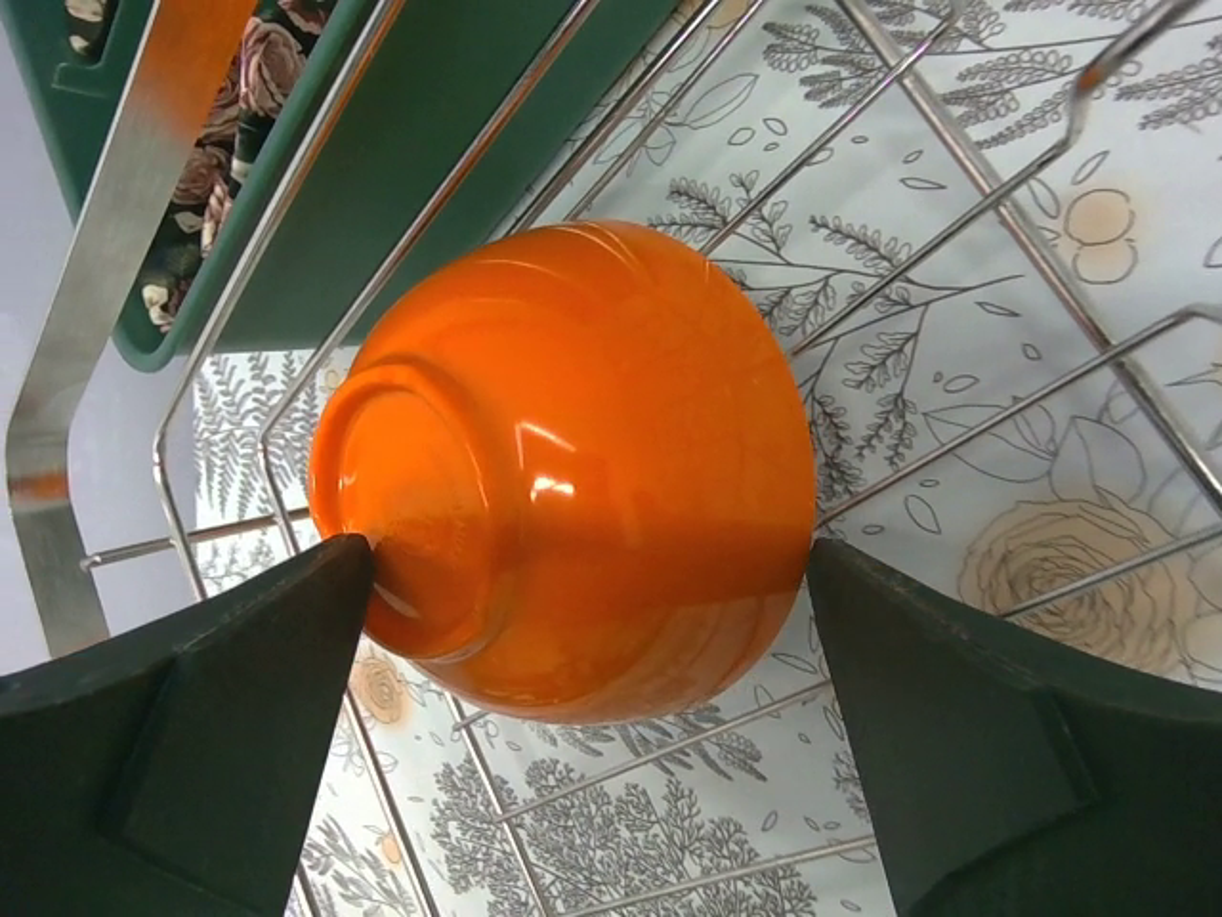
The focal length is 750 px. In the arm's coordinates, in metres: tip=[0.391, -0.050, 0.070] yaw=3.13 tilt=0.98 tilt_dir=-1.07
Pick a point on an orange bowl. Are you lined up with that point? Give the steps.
Orange bowl: at (573, 459)
Going straight down, the gripper lands at: (589, 555)
Offset right in the picture ≈ 0.018 m (as if seen from straight overhead; perspective puts the point's pixel left of the landing spot)
Offset up in the picture ≈ 0.021 m
Picture right, in the arm's axes = (cos(yaw), sin(yaw)) = (cos(3.13), sin(3.13)) = (-1.000, 0.012)
Picture up, in the arm's axes = (-sin(yaw), cos(yaw)) = (-0.012, -1.000)
Move = offset right * picture right + offset up * picture up = 0.018 * (-1.000, 0.012) + 0.021 * (-0.012, -1.000) = (-0.018, -0.021) m
New position = tip + move = (0.391, -0.050) + (-0.018, -0.021) = (0.373, -0.071) m
Length of the move = sqrt((-0.018)^2 + (-0.021)^2) = 0.028 m
Lined up (within 0.02 m)? 0.028 >= 0.02, so no
